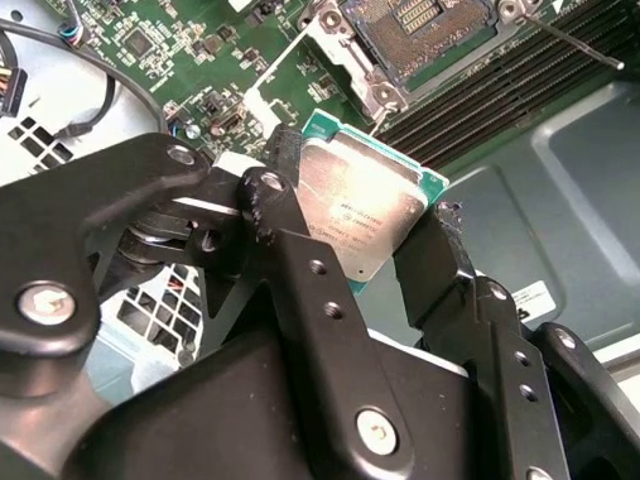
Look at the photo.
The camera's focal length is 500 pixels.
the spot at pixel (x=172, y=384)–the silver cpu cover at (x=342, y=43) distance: 21 centimetres.
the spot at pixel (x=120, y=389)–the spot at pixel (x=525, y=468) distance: 26 centimetres.
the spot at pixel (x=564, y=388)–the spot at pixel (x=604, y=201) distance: 14 centimetres.
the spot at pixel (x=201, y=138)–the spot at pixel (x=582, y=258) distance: 20 centimetres.
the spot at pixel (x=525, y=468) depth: 7 centimetres.
